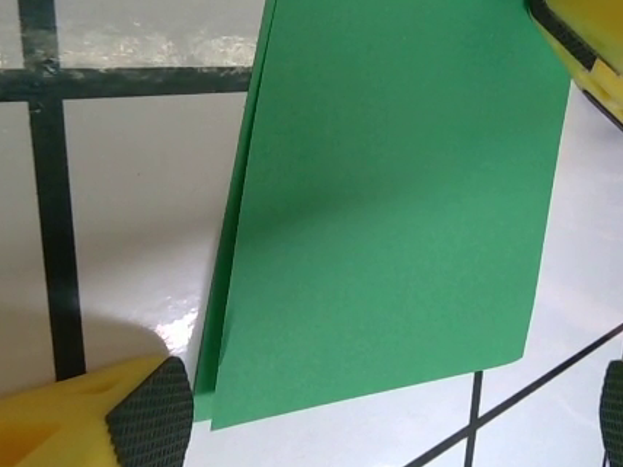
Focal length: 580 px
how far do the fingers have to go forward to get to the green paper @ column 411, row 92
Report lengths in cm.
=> about 4.3 centimeters
